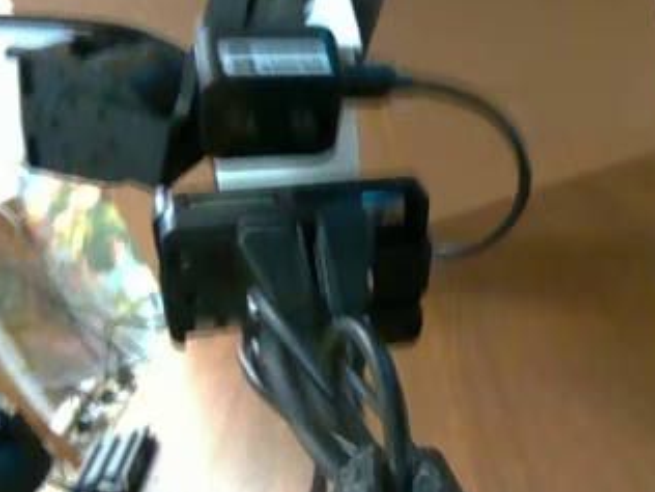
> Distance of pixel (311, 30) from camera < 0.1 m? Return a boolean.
false
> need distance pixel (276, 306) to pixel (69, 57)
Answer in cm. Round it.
around 18 cm
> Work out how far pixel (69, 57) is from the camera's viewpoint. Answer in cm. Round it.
around 32 cm
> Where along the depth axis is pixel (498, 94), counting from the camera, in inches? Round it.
around 35 in
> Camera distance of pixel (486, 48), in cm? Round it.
around 88 cm
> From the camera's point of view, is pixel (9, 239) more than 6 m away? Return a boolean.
false
